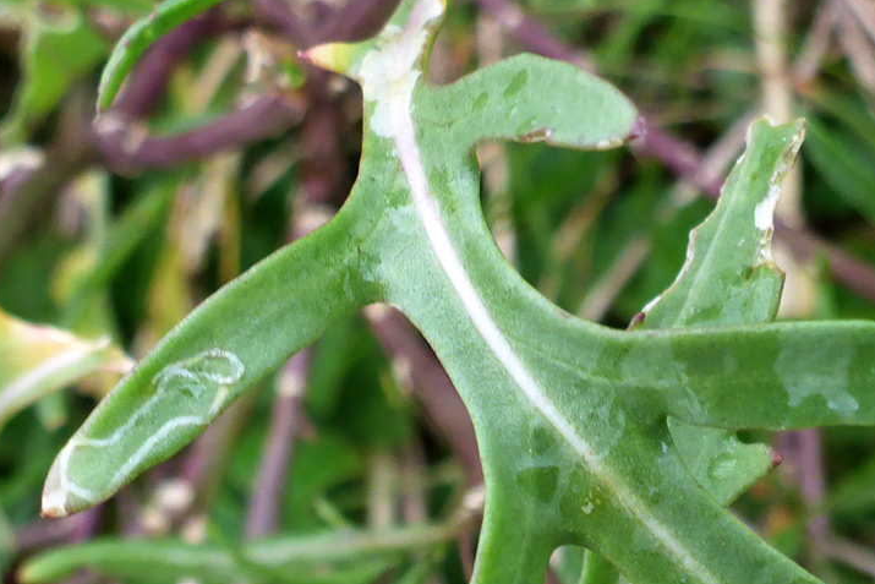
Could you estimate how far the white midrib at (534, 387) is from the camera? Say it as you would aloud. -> three inches
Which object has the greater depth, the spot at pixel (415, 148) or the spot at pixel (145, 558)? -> the spot at pixel (145, 558)
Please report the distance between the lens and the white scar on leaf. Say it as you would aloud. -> three inches
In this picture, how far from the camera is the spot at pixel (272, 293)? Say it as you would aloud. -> three inches
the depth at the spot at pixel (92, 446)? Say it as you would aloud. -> three inches
